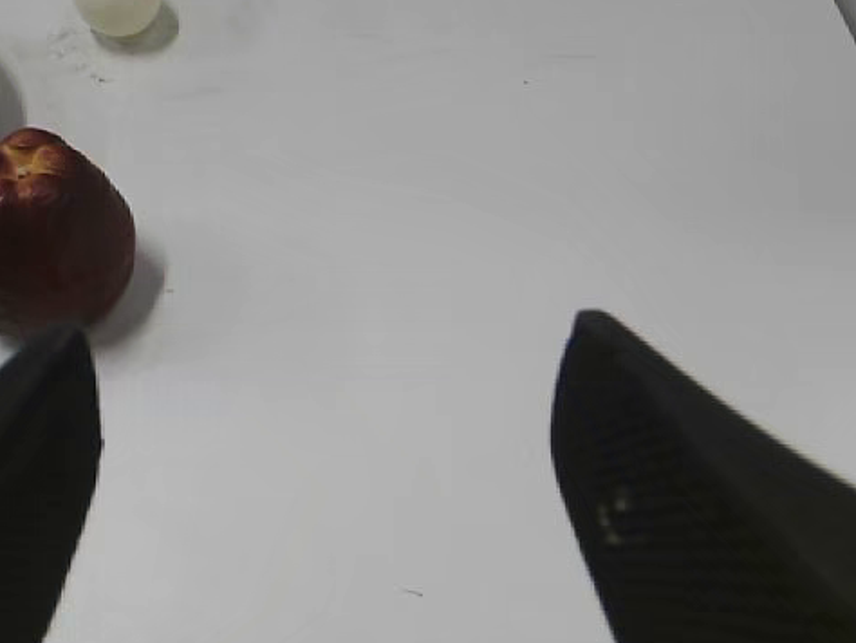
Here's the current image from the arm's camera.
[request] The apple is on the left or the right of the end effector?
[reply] Hmm, left.
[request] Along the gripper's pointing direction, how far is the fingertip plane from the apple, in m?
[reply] I'd say 0.21 m.
